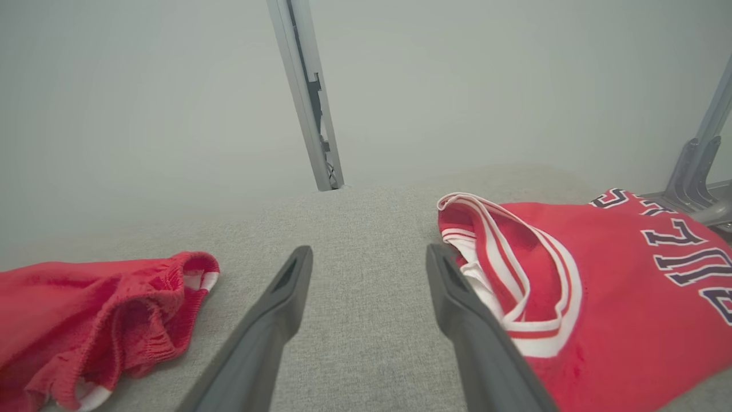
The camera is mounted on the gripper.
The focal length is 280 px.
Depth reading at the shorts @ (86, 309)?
7.1 inches
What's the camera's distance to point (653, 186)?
30.6 inches
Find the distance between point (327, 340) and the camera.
7.6 inches
